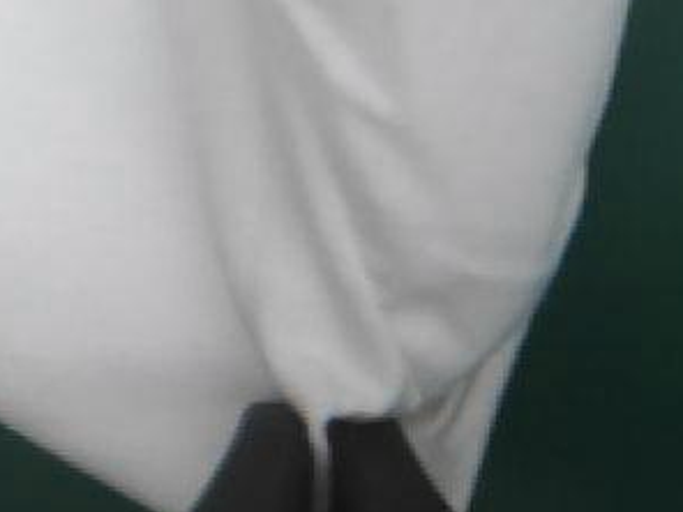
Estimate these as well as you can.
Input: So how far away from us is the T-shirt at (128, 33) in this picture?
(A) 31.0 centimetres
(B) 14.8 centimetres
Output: (B)
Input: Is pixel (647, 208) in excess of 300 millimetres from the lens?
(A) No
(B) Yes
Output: (A)
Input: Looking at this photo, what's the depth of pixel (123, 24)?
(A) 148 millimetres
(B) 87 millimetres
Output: (A)
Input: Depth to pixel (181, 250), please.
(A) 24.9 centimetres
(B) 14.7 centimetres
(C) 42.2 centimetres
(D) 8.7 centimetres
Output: (B)
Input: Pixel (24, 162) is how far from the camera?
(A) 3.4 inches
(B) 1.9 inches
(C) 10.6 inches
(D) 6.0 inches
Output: (D)
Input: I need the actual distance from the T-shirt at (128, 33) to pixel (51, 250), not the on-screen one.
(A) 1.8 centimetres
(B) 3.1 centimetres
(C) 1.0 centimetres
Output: (B)
